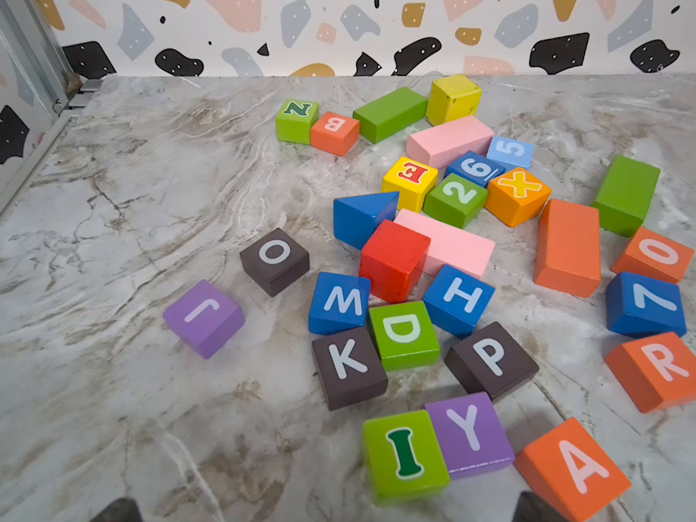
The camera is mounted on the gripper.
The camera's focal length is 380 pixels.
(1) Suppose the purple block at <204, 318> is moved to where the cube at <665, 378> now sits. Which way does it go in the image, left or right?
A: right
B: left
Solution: A
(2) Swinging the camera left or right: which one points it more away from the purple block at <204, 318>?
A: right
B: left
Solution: A
